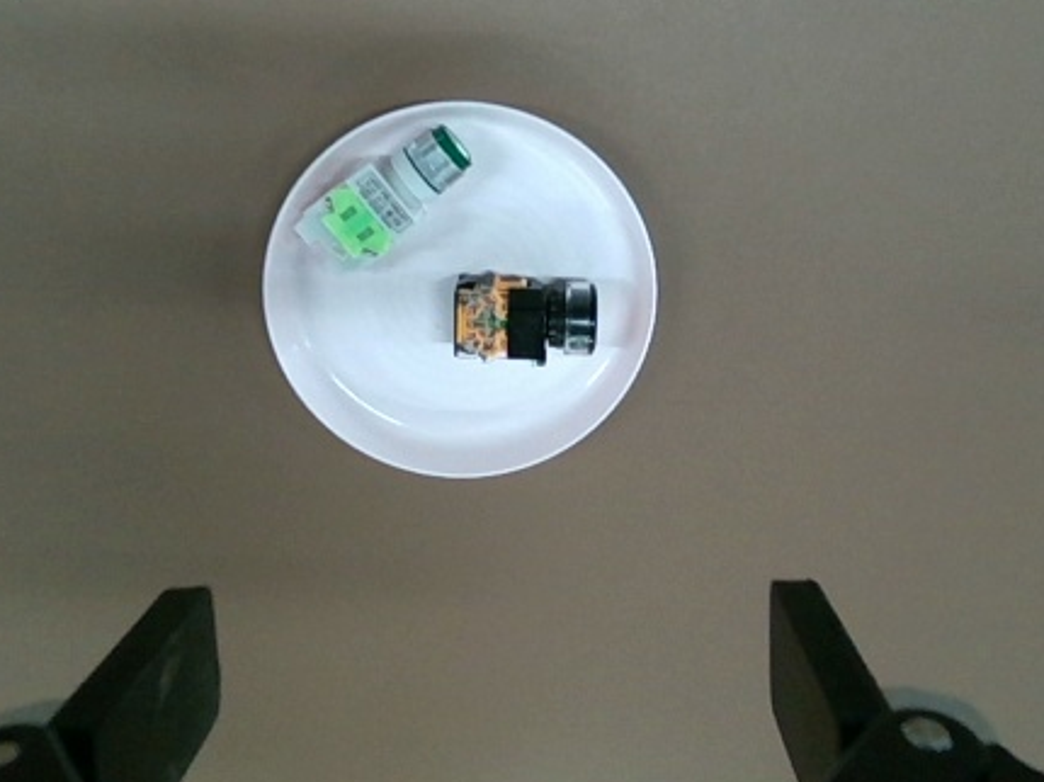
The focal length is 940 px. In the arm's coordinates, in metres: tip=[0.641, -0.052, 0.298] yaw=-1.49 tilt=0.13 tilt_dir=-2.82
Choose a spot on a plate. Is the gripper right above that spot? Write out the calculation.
Plate: at (540, 207)
Spot straight below the gripper: (506, 237)
Error right in the picture ~ 0.016 m
Error up in the picture ~ 0.014 m
Picture right, in the arm's axes = (cos(yaw), sin(yaw)) = (cos(-1.49), sin(-1.49)) = (0.081, -0.997)
Picture up, in the arm's axes = (-sin(yaw), cos(yaw)) = (0.997, 0.081)
Move = error right * picture right + error up * picture up = 0.016 * (0.081, -0.997) + 0.014 * (0.997, 0.081) = (0.015, -0.015) m
New position = tip + move = (0.641, -0.052) + (0.015, -0.015) = (0.656, -0.067) m
Length of the move = sqrt(0.015**2 + (-0.015)**2) = 0.021 m
Lined up (within 0.02 m)? 0.021 >= 0.02, so no
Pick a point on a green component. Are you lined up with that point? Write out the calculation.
Green component: at (350, 219)
Spot straight below the gripper: (506, 237)
Error right in the picture ~ -0.069 m
Error up in the picture ~ 0.016 m
Picture right, in the arm's axes = (cos(yaw), sin(yaw)) = (cos(-1.49), sin(-1.49)) = (0.081, -0.997)
Picture up, in the arm's axes = (-sin(yaw), cos(yaw)) = (0.997, 0.081)
Move = error right * picture right + error up * picture up = -0.069 * (0.081, -0.997) + 0.016 * (0.997, 0.081) = (0.010, 0.070) m
New position = tip + move = (0.641, -0.052) + (0.010, 0.070) = (0.651, 0.018) m
Length of the move = sqrt(0.010**2 + 0.070**2) = 0.071 m
Lined up (within 0.02 m)? 0.071 >= 0.02, so no
